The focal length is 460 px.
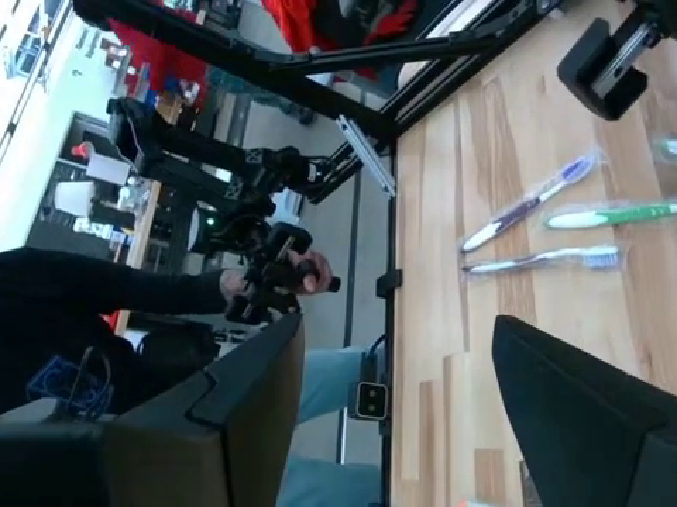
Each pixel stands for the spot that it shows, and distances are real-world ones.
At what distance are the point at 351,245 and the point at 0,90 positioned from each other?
3.66 metres

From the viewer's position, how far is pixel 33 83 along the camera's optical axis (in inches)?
166.75

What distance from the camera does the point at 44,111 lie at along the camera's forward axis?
14.002 feet

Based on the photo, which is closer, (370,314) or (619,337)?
(619,337)

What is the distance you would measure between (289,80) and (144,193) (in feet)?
9.66

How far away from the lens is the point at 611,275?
38.4 centimetres

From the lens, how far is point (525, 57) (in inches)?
21.41

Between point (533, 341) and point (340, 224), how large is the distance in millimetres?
2720

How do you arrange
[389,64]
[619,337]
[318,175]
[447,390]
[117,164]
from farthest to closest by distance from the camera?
[117,164], [318,175], [389,64], [447,390], [619,337]

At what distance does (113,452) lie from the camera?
0.126ft

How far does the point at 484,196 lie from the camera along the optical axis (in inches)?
21.39

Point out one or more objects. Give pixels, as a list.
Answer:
- dark sleeve [31,303]

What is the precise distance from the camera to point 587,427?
0.07 m

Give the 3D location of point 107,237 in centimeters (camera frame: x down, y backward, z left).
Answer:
(-11.9, -342.0, 169.3)

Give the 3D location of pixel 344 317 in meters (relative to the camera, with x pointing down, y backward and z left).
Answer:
(0.344, -2.461, -0.036)

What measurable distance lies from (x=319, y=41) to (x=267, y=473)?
1.62m

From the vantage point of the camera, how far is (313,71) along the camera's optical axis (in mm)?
639

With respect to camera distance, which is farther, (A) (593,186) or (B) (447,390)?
(B) (447,390)
